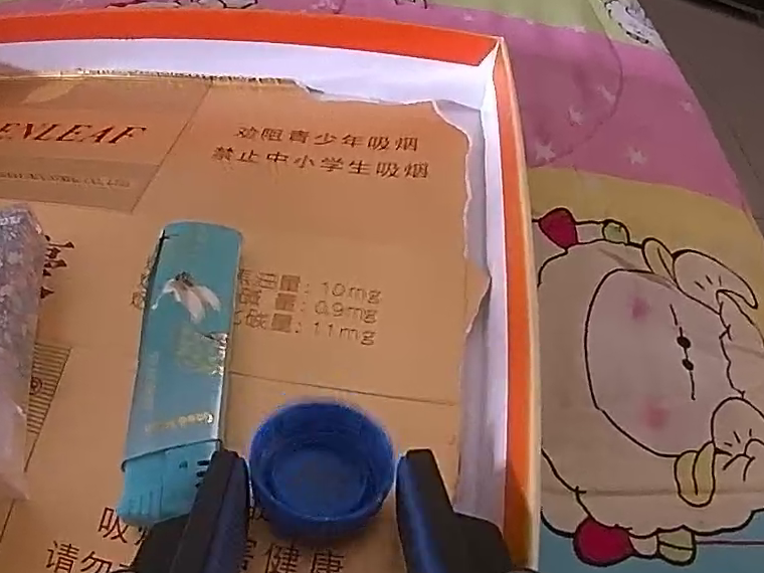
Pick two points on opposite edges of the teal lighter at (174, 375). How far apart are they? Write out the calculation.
Physical span ≈ 2.1 cm
Edges: (136, 371), (225, 382)
Apparent span = √((225 - 136)² + (382 - 371)²) = 90 px
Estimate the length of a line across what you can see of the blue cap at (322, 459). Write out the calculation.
Physical span ≈ 3.0 cm
Edges: (322, 400), (322, 541)
Apparent span = 541 - 400 = 141 px
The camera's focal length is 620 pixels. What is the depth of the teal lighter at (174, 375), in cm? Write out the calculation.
Distance from the camera = focal length × physical span / apparent span = 620 × 2.1 / 90 = 14.5 cm
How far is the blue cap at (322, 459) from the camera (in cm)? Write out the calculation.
Distance from the camera = focal length × physical span / apparent span = 620 × 3.0 / 141 = 13.2 cm
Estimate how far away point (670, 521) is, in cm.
13.3
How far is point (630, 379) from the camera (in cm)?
15.9
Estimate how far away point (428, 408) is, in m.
0.151
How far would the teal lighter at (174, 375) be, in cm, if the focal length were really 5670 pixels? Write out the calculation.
Distance from the camera = focal length × physical span / apparent span = 5670 × 2.1 / 90 = 132.3 cm
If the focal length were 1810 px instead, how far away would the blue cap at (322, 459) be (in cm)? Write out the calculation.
Distance from the camera = focal length × physical span / apparent span = 1810 × 3.0 / 141 = 38.5 cm
